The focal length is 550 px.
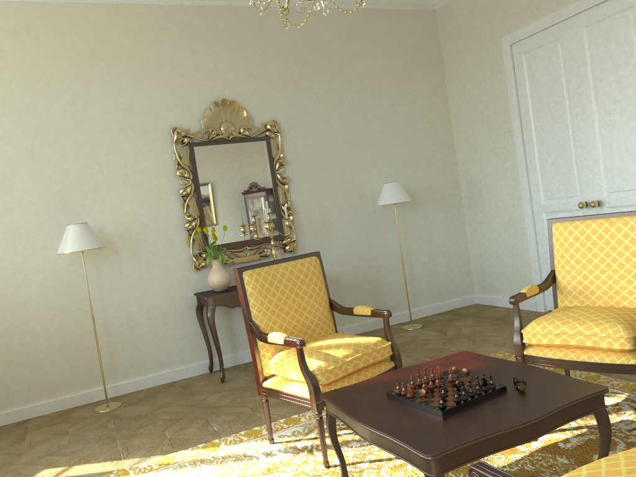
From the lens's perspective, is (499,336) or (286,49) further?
(286,49)

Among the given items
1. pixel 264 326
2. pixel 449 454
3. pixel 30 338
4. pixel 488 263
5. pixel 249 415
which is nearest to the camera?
pixel 449 454

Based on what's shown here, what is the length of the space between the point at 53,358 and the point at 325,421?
259 cm

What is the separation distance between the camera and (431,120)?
6.39 metres

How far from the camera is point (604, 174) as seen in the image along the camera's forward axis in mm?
4821

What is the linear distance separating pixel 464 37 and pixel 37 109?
4.39m

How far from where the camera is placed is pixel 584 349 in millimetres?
2910

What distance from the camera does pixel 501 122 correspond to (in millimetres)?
5789

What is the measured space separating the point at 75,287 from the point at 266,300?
2314 mm

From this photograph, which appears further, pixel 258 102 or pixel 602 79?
pixel 258 102

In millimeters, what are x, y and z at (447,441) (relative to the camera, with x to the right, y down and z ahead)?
(449, 705, 1909)

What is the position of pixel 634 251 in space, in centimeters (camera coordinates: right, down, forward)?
(179, 8, 311)

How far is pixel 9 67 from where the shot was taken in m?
4.63

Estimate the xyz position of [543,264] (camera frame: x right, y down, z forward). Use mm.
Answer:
(2287, 261, 5579)

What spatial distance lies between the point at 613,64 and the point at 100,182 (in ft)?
14.8

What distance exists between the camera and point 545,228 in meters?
5.50

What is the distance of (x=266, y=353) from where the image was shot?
3.30 metres

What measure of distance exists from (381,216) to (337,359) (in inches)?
129

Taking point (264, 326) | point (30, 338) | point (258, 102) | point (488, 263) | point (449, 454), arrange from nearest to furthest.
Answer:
point (449, 454), point (264, 326), point (30, 338), point (258, 102), point (488, 263)

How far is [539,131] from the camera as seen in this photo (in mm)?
5379

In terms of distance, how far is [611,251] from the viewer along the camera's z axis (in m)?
3.20

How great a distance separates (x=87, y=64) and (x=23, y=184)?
120 centimetres

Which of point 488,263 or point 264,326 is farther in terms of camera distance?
point 488,263
